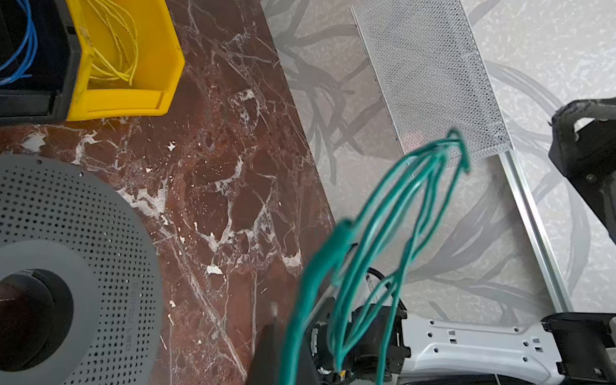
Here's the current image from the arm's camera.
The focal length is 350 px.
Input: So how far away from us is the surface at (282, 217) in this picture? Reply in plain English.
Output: The camera's distance to the surface at (282, 217) comes out to 24.6 inches.
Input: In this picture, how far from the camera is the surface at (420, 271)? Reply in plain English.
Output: The distance from the camera to the surface at (420, 271) is 33.5 inches.
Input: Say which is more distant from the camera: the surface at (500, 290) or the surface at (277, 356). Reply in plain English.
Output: Out of the surface at (500, 290) and the surface at (277, 356), the one further from the camera is the surface at (500, 290).
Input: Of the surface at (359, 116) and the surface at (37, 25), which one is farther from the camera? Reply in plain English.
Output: Of the surface at (37, 25) and the surface at (359, 116), the one sitting further away is the surface at (359, 116).
